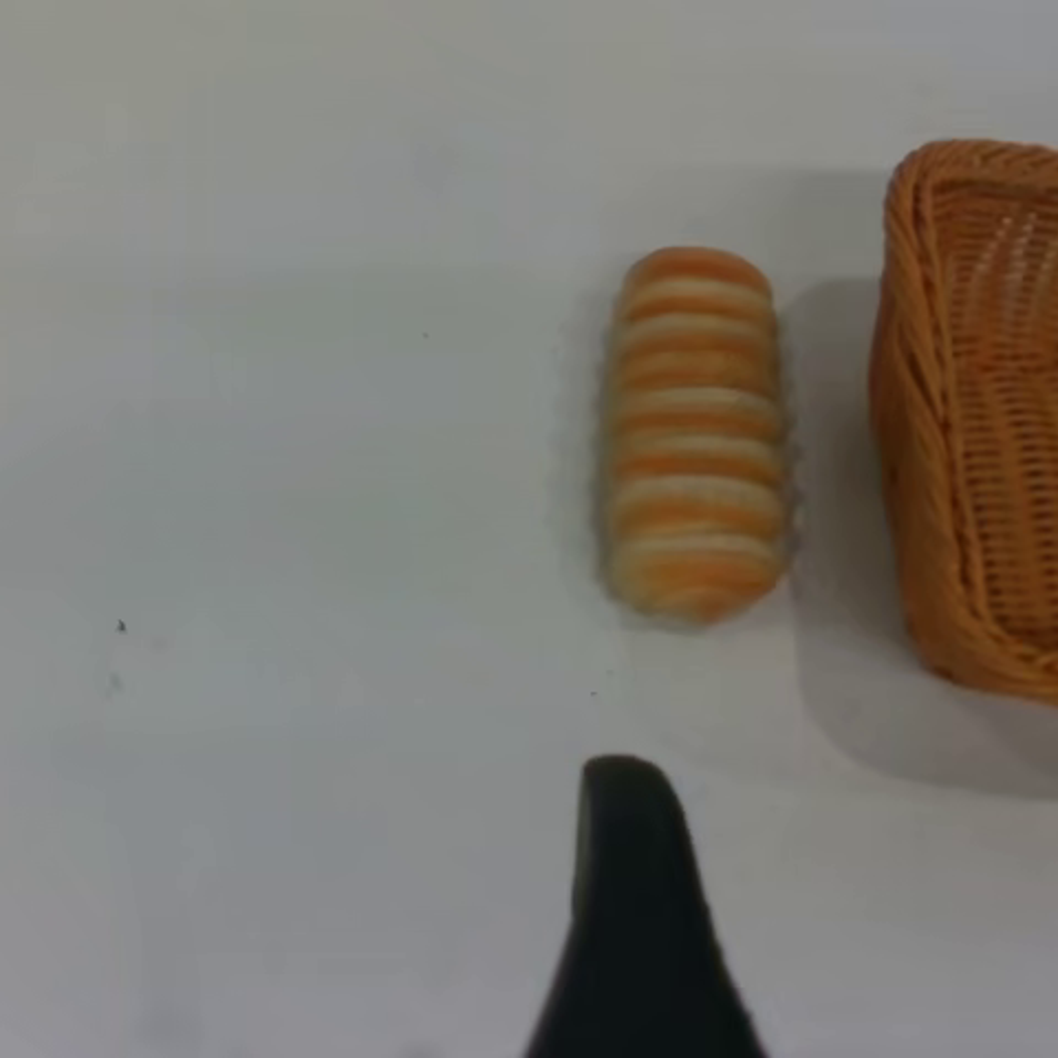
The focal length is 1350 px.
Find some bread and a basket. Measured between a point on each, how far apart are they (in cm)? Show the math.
Bread: pixel (695, 430), depth ≈ 47.2 cm
Basket: pixel (995, 419), depth ≈ 49.5 cm
Difference across the image ≈ 11.3 cm
Depth difference = 49.5 - 47.2 = 2.3 cm
Straight-line distance = √(difference across the image² + depth difference²) = √(11.3² + 2.3²) = 11.5 cm
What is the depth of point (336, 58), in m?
0.576
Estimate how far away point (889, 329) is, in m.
0.459
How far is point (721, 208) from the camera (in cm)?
55.8
